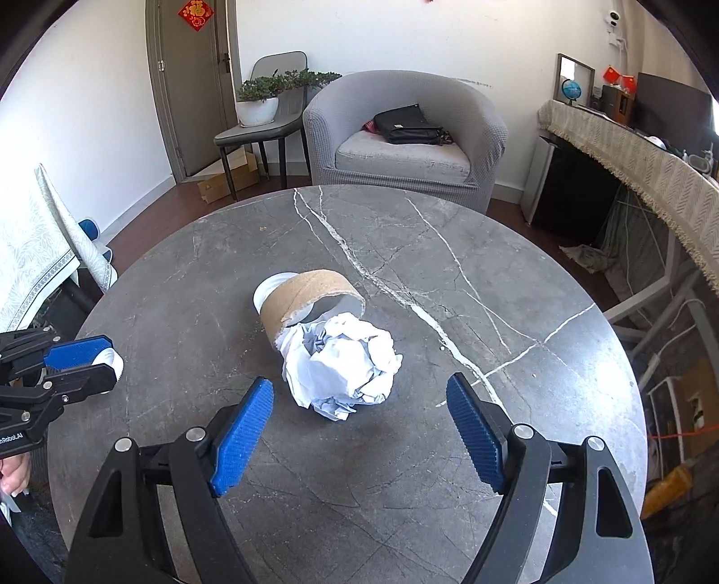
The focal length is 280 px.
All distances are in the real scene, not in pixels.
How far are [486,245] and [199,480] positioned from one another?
0.845ft

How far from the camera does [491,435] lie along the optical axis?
70 millimetres

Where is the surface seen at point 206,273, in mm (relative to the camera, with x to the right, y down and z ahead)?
(-131, -25, 210)

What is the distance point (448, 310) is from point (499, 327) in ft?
0.125

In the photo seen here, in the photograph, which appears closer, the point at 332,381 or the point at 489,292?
the point at 332,381

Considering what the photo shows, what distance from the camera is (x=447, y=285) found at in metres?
0.196

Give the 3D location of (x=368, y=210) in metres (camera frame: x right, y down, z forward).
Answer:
(0.010, -0.093, 0.268)

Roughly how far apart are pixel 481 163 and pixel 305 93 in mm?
979

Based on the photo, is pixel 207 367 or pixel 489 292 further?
pixel 489 292

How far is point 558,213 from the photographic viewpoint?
1.097 metres

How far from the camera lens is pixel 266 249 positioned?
22.8cm

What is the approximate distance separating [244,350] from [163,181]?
7.876ft

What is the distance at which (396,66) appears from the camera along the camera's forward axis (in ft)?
3.305

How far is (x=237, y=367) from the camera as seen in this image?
0.152m

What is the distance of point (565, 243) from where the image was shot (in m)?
1.135

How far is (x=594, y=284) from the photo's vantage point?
94.4 centimetres

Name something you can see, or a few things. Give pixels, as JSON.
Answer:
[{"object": "cardboard ring", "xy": [305, 301]}]
